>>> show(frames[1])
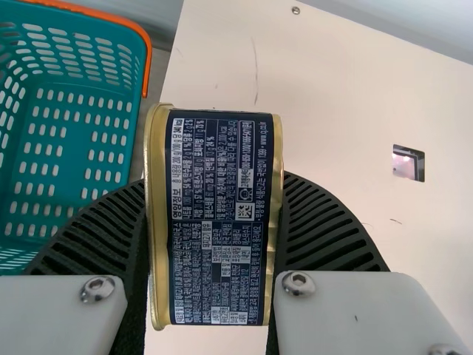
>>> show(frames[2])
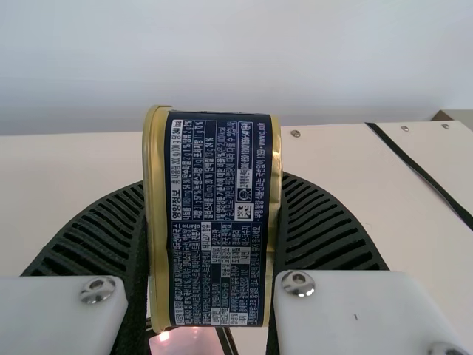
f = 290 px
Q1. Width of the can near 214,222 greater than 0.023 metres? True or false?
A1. true

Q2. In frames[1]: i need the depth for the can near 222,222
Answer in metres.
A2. 0.104 metres

